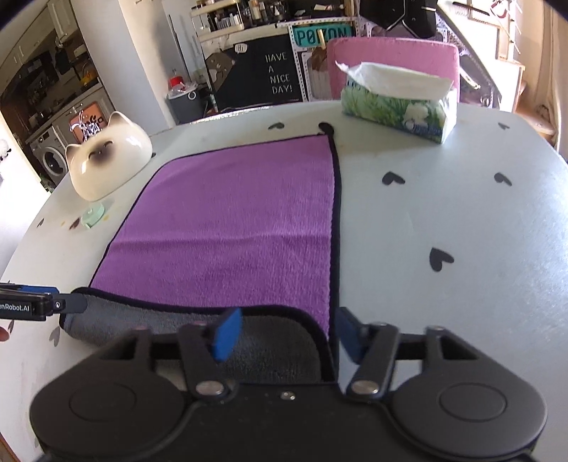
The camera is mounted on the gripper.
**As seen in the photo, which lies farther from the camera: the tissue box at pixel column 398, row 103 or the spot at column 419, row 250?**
The tissue box at pixel column 398, row 103 is farther.

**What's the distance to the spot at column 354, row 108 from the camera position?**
Close to 36.4 centimetres.

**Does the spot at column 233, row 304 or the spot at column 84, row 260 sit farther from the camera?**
I'd go with the spot at column 84, row 260.

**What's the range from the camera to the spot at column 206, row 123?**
About 48.0 centimetres from the camera.

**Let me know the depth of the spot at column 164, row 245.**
The camera is 27.2 centimetres from the spot at column 164, row 245.

